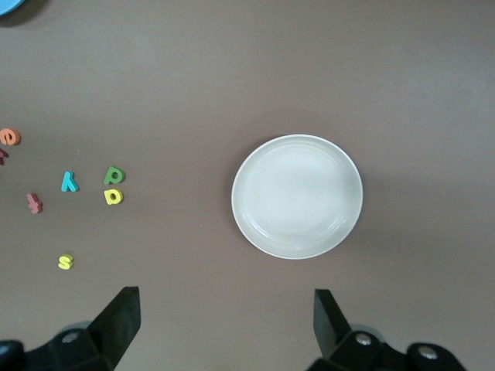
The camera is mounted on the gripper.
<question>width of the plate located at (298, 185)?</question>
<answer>0.198 m.</answer>
